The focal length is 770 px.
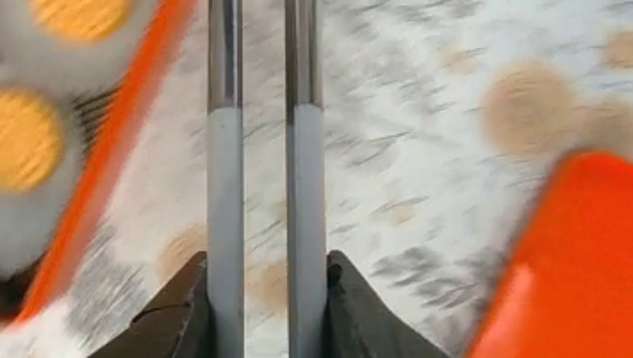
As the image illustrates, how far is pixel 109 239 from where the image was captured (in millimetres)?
362

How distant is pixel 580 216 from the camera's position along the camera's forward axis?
1.225 feet

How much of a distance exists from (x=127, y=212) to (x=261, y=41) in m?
0.103

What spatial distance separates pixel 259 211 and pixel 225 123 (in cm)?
23.7

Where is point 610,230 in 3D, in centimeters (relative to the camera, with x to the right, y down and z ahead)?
(13.9, 2.5, 37.4)

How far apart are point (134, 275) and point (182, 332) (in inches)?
10.74

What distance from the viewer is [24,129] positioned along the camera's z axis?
1.114 feet

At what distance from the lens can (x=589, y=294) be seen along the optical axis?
0.375m

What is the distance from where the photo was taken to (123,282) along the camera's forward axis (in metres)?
0.363

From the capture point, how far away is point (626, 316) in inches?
14.82

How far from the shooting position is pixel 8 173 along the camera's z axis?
1.128ft

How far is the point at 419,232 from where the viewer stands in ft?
1.216

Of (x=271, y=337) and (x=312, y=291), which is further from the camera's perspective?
(x=271, y=337)

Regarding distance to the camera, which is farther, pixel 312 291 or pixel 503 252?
pixel 503 252

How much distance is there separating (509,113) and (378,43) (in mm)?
70

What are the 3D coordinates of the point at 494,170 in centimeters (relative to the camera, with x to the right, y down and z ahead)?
(8.4, -0.4, 37.1)

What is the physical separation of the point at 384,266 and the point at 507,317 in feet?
0.210

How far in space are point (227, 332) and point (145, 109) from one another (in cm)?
24.6

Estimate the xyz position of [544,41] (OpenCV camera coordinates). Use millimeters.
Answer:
(107, -65, 370)

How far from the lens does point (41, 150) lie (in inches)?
13.43

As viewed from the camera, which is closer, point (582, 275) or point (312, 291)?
point (312, 291)
